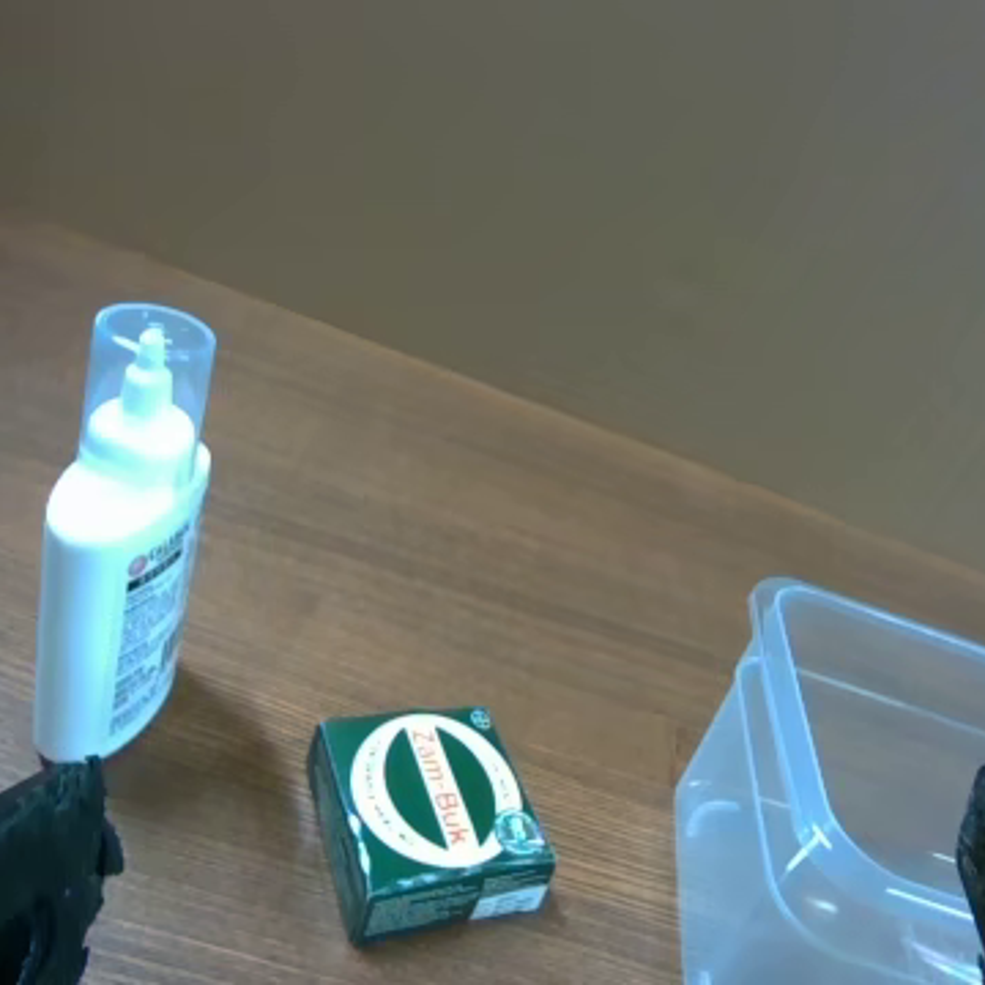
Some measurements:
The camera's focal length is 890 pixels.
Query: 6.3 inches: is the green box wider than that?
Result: No.
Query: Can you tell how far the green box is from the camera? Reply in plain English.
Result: Looks like 10.4 inches.
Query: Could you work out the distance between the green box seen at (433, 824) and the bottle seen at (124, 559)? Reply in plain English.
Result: ~4.6 inches
